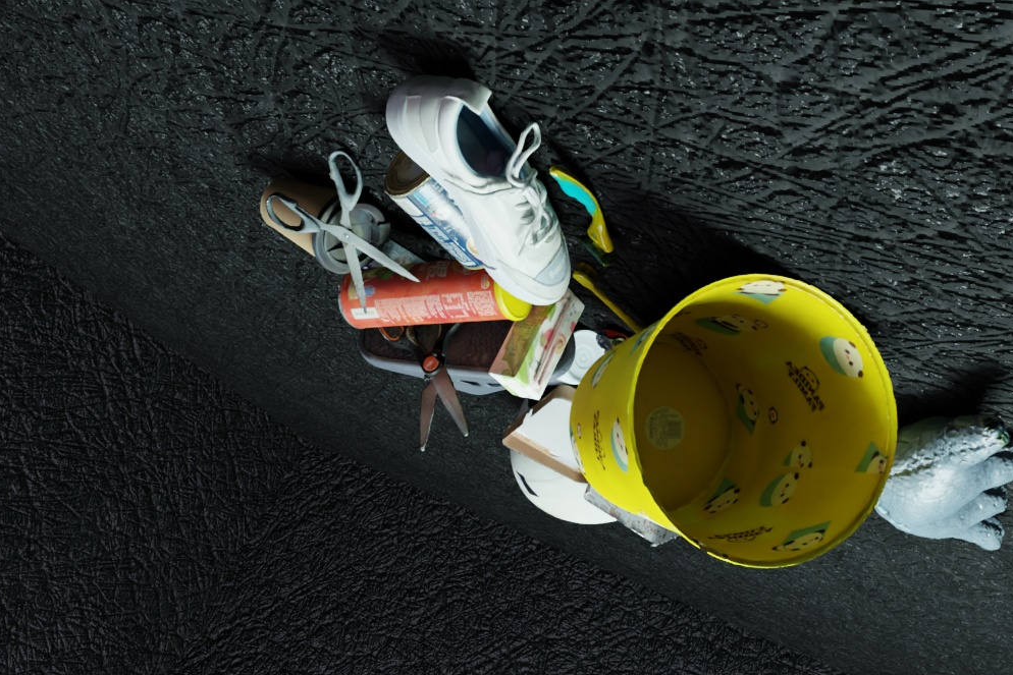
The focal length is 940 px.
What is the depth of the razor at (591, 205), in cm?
78.5
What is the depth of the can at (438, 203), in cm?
82.9
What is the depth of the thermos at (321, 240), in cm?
104.1
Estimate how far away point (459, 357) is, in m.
1.053
